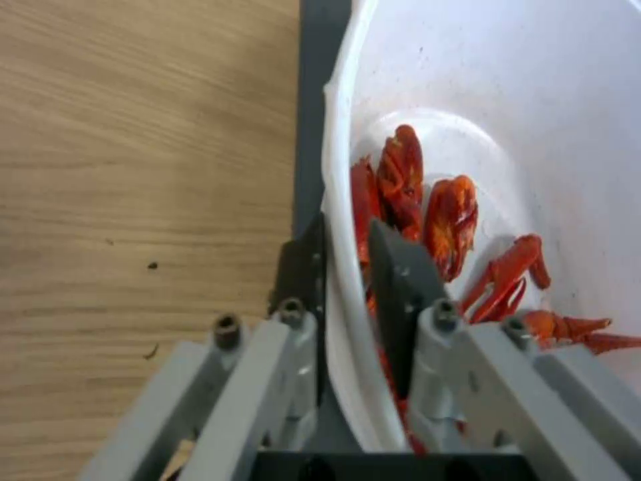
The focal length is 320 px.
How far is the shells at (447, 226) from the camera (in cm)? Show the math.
Physical size ~ 2.8 cm
Endpoints: (423, 221), (475, 232)
Size in the image = sqrt((475 - 423)**2 + (232 - 221)**2) = 53 px
Depth = focal length * physical size / size in the image = 320 * 2.8 / 53 = 16.9 cm
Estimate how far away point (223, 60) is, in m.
0.188
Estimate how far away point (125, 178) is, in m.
0.156
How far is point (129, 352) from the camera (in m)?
0.140
